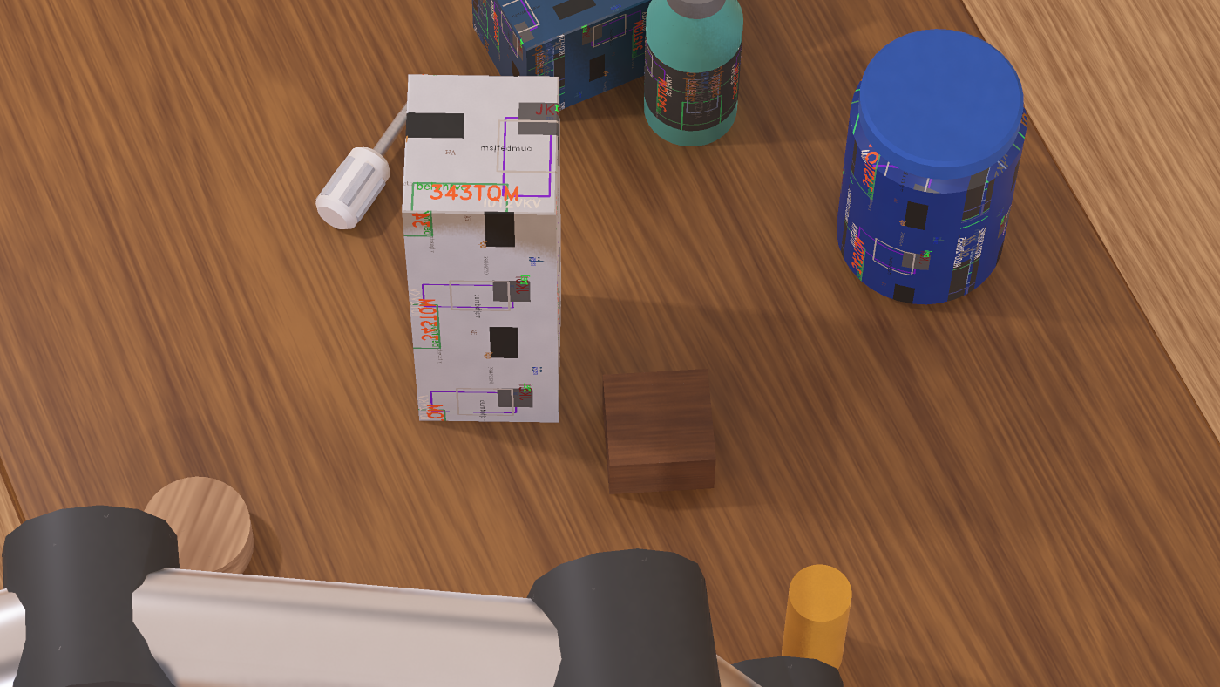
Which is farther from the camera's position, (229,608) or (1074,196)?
(1074,196)

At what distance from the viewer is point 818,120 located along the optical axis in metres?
1.861

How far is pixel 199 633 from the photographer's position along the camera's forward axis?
1.378 m

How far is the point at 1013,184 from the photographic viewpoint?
5.732 ft

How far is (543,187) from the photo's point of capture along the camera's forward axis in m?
1.608

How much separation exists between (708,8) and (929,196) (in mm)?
147

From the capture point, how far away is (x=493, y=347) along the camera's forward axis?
5.607ft

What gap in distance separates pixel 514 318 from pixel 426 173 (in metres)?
0.104

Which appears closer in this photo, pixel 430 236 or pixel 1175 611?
pixel 430 236

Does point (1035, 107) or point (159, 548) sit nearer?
point (159, 548)

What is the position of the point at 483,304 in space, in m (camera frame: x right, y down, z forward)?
(-0.058, -0.018, 1.673)

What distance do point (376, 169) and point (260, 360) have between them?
11.4cm

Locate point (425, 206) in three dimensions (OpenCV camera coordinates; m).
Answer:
(-0.081, -0.060, 1.603)

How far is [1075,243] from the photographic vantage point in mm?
1827

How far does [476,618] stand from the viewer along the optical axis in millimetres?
1364

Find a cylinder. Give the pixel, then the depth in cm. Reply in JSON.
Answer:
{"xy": [206, 524], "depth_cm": 172.4}

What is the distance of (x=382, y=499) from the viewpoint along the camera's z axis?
1755mm

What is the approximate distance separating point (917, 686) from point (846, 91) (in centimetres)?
33.2

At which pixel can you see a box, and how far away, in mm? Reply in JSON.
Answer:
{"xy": [484, 246], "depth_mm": 1627}
